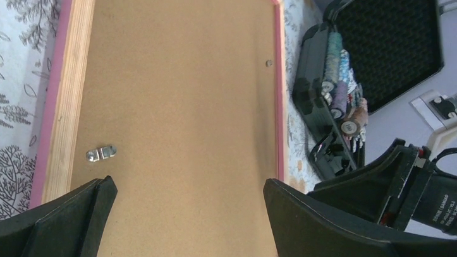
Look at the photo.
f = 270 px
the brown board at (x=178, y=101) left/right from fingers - Left by 1 cm.
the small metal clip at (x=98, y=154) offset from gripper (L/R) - Left by 6 cm.
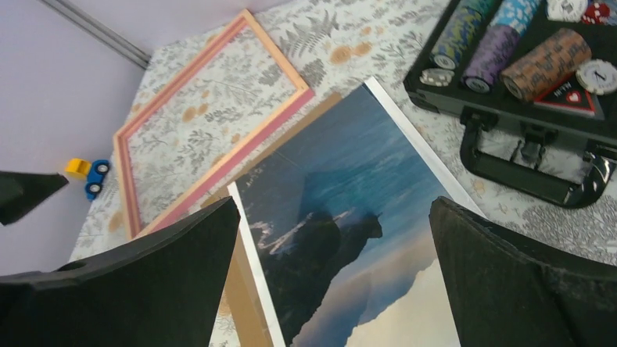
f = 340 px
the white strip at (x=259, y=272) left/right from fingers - Left by 10 cm.
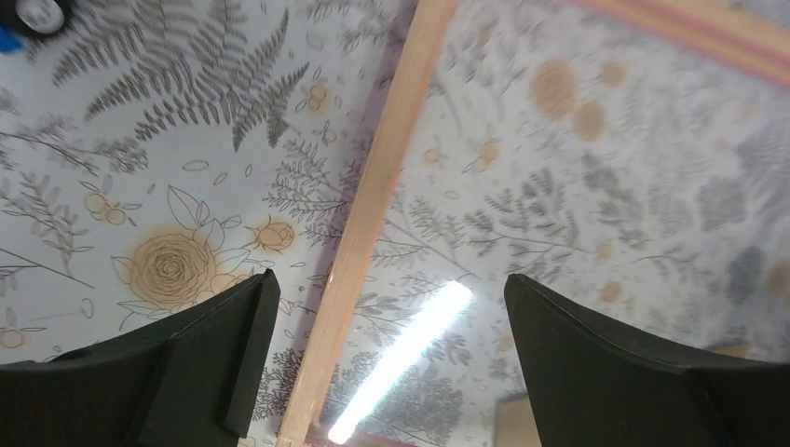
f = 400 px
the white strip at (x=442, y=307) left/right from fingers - Right by 3 cm.
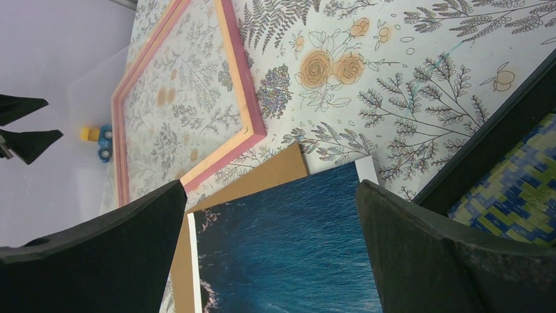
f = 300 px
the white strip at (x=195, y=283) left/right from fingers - Left by 10 cm.
